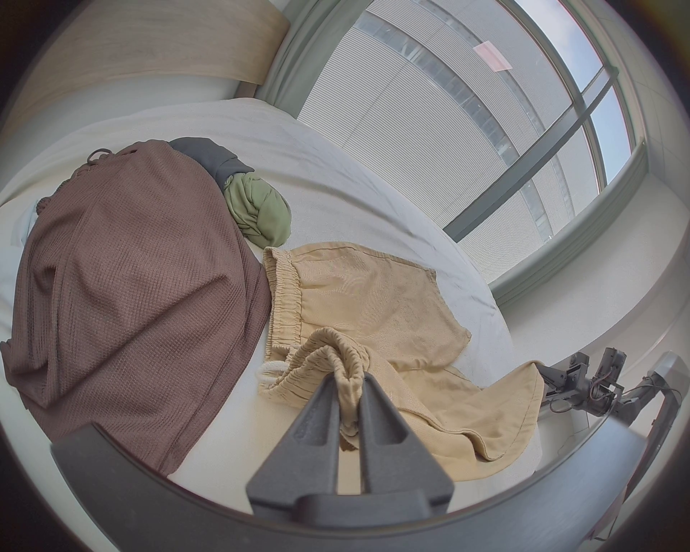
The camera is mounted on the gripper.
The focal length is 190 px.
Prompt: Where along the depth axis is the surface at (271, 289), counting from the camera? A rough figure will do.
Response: It's 20 centimetres away.

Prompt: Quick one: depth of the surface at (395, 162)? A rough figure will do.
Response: 106 centimetres, roughly.

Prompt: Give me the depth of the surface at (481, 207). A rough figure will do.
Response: Depth: 113 centimetres.

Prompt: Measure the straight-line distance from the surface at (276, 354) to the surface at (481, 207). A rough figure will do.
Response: I'd say 155 centimetres.

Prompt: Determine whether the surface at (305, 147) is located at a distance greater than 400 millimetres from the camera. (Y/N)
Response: Y

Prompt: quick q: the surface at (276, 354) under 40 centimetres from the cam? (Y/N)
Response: Y

